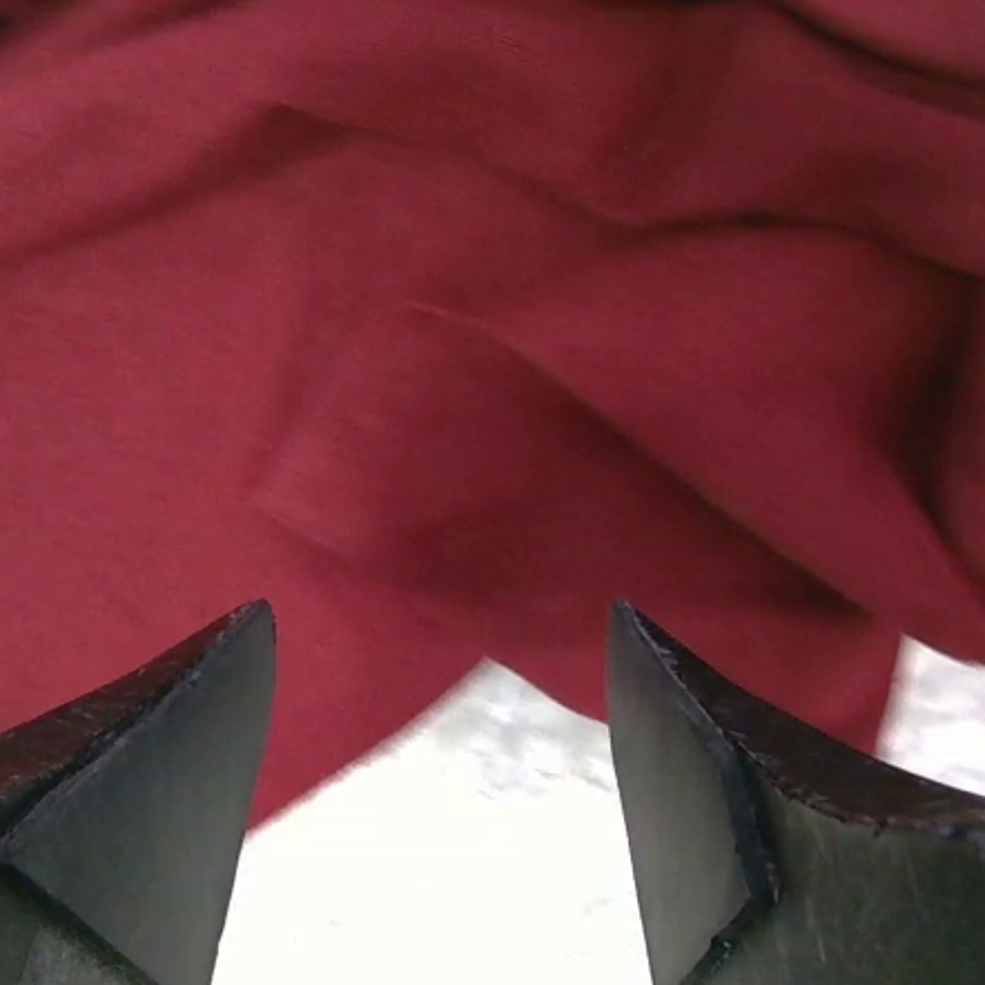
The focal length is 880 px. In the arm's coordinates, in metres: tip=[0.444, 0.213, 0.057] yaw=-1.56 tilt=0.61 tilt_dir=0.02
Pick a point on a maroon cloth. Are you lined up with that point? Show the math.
Maroon cloth: at (442, 322)
Spot straight below the gripper: (444, 569)
Gap right in the image ≈ 0.000 m
Gap up in the image ≈ 0.050 m
Image right, in the arm's axes = (cos(yaw), sin(yaw)) = (cos(-1.56), sin(-1.56)) = (0.011, -1.000)
Image up, in the arm's axes = (-sin(yaw), cos(yaw)) = (1.000, 0.011)
Move = gap right * image right + gap up * image up = 0.000 * (0.011, -1.000) + 0.050 * (1.000, 0.011) = (0.050, 0.001) m
Goal = tip + move = (0.444, 0.213) + (0.050, 0.001) = (0.494, 0.214) m
Distance to move = sqrt(0.050^2 + 0.001^2) = 0.050 m
Lined up (within 0.02 m)? 0.050 >= 0.02, so no
